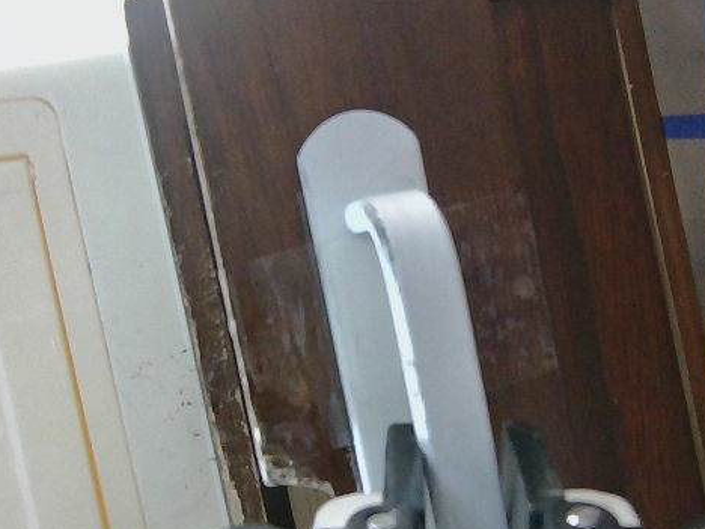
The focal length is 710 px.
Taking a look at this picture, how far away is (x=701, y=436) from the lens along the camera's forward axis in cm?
28.5

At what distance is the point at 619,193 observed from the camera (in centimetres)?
28.7

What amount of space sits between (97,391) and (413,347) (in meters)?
0.151

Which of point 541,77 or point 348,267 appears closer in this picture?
point 348,267

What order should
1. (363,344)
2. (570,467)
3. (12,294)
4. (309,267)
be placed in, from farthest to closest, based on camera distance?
(570,467) > (12,294) > (309,267) > (363,344)

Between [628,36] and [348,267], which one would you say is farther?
[628,36]

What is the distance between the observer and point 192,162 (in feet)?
0.842

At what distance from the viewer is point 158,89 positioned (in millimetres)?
257

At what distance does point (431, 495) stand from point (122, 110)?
0.183m

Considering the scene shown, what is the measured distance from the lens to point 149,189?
0.841ft

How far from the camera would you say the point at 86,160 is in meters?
0.254

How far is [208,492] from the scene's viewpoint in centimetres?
25.3

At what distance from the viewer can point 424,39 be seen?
0.643 feet

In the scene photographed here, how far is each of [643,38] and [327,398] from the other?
0.214 meters

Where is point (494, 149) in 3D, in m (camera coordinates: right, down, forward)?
(0.041, -0.033, 0.202)

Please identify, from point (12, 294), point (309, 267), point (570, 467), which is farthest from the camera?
point (570, 467)

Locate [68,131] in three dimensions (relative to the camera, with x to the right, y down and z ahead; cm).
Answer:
(-9.7, -4.6, 25.4)

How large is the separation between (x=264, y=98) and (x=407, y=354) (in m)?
0.084

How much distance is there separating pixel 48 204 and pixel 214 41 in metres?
0.101

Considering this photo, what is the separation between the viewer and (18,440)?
0.243m

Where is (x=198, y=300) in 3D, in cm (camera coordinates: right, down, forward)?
(-5.4, 1.3, 25.2)

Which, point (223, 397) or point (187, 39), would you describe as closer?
point (187, 39)

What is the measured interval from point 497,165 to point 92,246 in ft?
0.466
